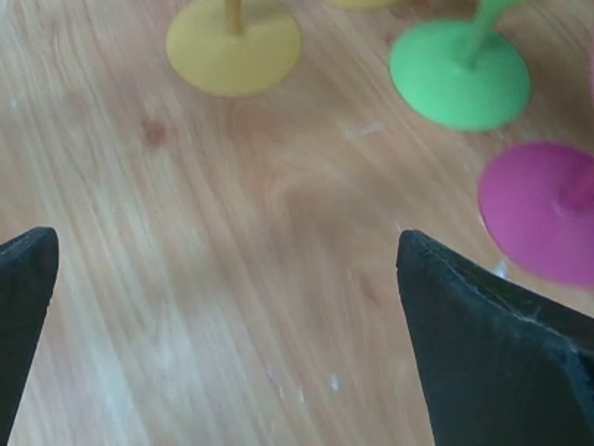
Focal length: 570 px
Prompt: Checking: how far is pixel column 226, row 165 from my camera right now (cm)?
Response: 27.4 cm

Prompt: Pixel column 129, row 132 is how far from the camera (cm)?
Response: 27.7 cm

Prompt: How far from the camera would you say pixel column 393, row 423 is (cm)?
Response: 23.2 cm

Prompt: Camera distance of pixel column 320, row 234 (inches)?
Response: 10.3 in

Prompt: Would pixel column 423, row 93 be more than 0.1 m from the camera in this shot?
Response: Yep

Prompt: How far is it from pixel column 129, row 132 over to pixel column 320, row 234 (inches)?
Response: 4.2 in

